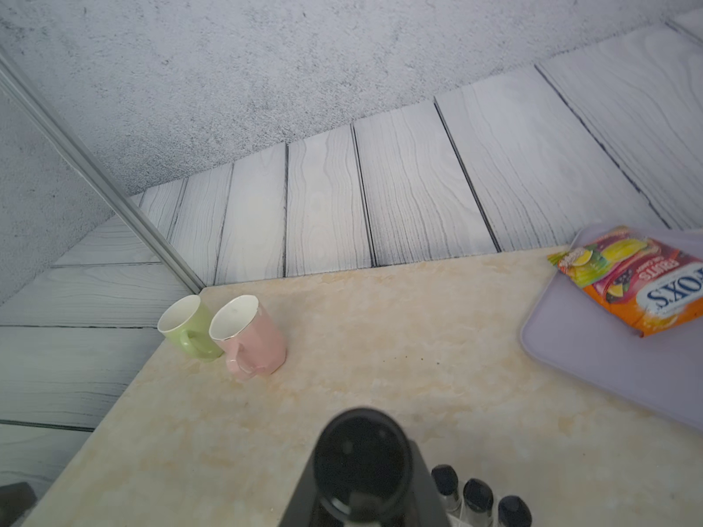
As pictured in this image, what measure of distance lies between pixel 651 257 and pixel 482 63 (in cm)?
36.4

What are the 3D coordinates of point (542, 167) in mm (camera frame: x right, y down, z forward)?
(280, -129, 435)

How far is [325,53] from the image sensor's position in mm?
497

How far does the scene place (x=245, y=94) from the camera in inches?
21.12

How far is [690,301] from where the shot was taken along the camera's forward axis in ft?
0.98

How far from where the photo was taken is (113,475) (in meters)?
0.43

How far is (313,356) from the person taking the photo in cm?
46.4

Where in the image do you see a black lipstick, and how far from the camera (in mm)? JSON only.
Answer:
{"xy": [477, 497], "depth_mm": 194}

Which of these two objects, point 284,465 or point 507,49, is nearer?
point 284,465

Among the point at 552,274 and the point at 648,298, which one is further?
the point at 552,274

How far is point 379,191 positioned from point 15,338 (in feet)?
2.10

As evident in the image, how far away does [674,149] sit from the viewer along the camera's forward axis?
0.38m

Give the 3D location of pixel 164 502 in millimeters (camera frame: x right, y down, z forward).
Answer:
(-244, 292, 375)

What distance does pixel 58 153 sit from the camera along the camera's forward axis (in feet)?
1.88

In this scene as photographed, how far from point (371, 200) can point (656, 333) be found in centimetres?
40.7

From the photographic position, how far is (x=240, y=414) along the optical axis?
1.420ft

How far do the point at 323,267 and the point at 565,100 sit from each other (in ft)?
1.55

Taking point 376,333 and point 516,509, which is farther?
point 376,333
